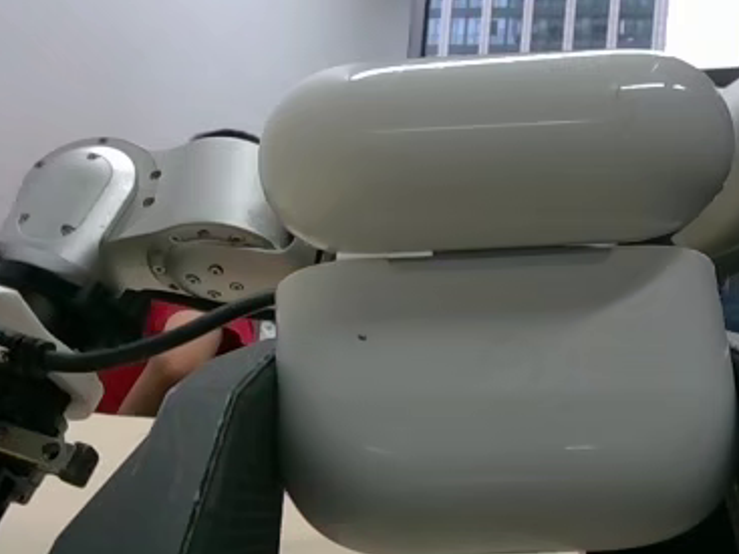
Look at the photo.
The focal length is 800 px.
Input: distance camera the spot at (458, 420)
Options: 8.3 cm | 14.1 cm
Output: 8.3 cm
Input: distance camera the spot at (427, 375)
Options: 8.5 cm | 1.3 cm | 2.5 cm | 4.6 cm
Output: 8.5 cm
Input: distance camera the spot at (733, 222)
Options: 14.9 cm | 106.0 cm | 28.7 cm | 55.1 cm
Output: 28.7 cm
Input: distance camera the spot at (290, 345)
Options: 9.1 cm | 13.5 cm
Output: 9.1 cm
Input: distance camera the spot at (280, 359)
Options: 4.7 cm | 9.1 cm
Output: 9.1 cm
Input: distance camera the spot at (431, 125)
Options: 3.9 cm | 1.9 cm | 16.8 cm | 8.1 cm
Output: 8.1 cm
